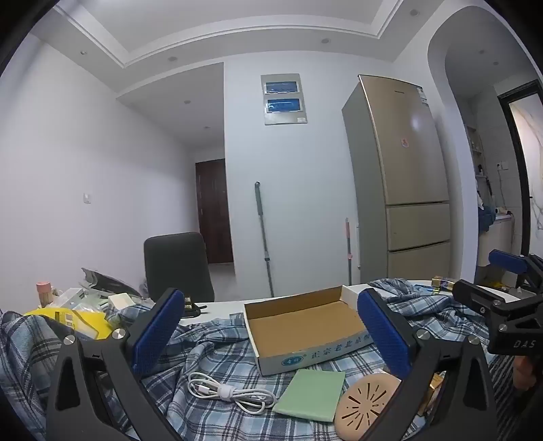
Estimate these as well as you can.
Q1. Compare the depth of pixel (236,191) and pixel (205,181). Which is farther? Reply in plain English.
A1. As for pixel (236,191) and pixel (205,181), the farther away is pixel (205,181).

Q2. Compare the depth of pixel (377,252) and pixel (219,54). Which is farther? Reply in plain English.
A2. As for pixel (377,252) and pixel (219,54), the farther away is pixel (219,54).

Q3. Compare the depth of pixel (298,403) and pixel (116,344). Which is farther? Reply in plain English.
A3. As for pixel (298,403) and pixel (116,344), the farther away is pixel (298,403).

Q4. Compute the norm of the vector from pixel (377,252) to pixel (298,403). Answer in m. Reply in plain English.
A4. The segment joining pixel (377,252) and pixel (298,403) has a length of 1.18 m.

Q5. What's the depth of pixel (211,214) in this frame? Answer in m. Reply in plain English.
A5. Seen from the camera, pixel (211,214) lies at a depth of 4.19 m.

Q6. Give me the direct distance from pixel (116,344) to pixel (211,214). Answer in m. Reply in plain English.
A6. From pixel (116,344) to pixel (211,214) it is 4.31 m.

